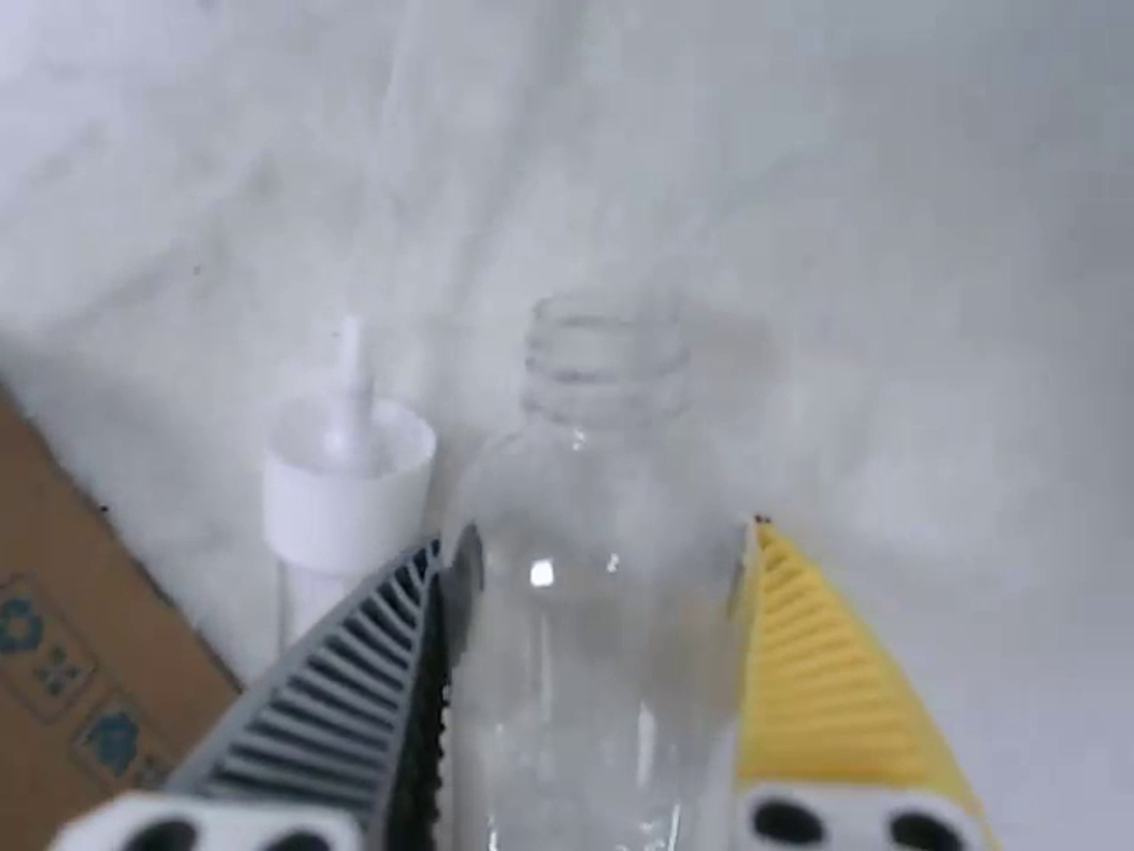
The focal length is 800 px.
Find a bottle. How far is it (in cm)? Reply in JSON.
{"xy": [592, 550], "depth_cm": 13.6}
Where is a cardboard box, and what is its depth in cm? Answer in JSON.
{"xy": [112, 687], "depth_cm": 12.1}
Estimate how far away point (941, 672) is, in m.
0.136
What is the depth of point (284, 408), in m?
0.128
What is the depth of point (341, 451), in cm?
12.9
